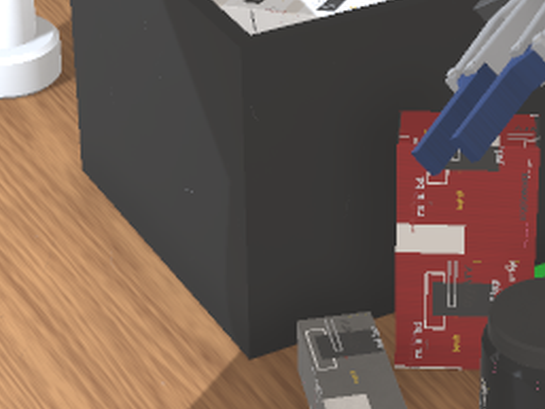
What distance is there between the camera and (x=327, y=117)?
4.550ft

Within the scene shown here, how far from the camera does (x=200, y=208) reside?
1.458 metres

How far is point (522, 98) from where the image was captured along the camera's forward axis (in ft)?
3.063

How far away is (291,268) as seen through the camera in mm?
1430

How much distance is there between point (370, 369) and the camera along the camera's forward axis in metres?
1.377

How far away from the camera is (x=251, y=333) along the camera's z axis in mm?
1440
